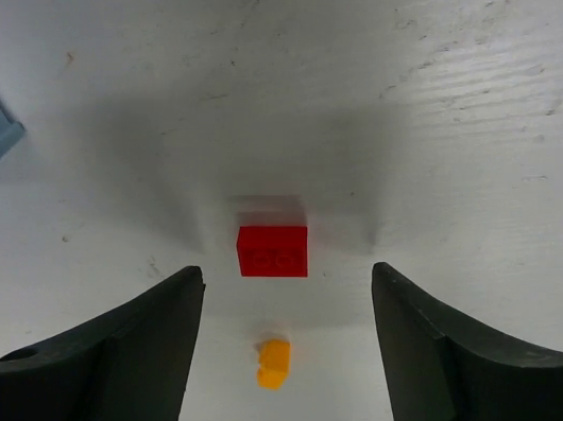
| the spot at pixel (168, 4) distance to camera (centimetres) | 10.5 |
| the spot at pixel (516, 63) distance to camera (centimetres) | 10.7 |
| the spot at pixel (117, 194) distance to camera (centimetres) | 14.5 |
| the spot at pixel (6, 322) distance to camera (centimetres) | 19.9 |
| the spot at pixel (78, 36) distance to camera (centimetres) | 11.2 |
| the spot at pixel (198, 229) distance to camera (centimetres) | 15.3 |
